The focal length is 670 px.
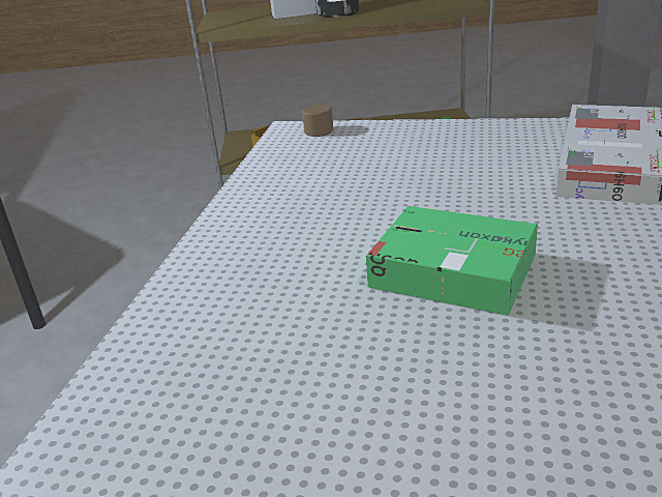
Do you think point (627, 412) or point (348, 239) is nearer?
point (627, 412)

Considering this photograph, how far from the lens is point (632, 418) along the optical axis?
323 millimetres

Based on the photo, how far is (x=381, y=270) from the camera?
1.404 ft

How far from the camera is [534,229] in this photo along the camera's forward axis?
43.8 cm

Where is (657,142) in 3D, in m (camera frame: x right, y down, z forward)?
(0.265, -0.086, 0.548)

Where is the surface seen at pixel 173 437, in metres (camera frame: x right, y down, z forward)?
(-0.079, 0.094, 0.337)

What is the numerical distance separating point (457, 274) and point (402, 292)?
0.04 metres

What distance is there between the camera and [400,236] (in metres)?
0.44

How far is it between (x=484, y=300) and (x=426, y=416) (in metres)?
0.10

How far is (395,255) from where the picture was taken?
42.4cm

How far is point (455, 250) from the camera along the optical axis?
42.3cm

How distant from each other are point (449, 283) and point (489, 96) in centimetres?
111.5

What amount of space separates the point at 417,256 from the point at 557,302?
0.290ft

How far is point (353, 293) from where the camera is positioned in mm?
436

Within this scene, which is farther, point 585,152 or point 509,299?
point 585,152

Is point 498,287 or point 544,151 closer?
point 498,287

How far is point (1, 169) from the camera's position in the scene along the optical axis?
2446mm
